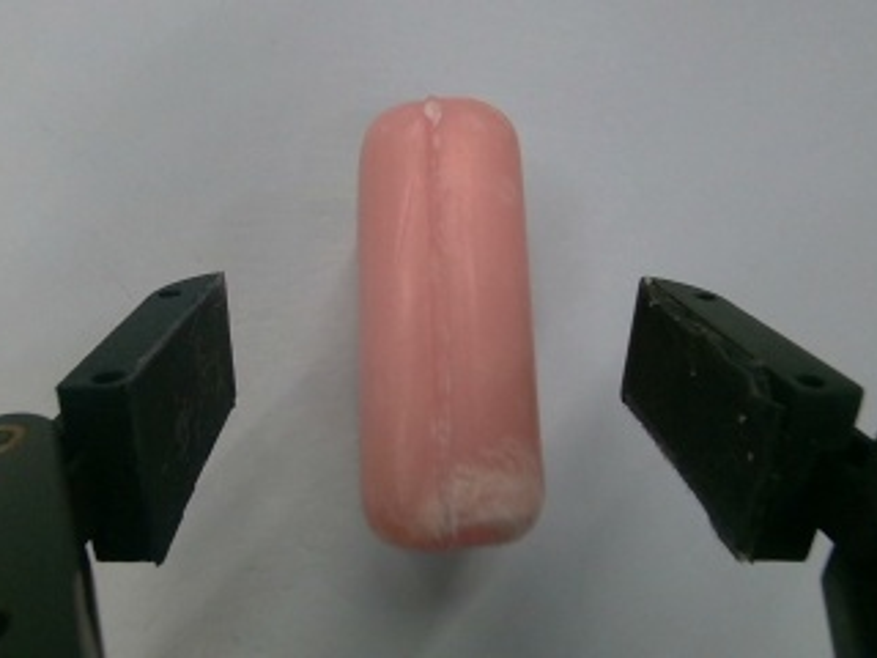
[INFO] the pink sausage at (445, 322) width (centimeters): 3
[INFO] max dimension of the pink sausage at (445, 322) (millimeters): 75
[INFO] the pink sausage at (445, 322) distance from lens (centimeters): 10
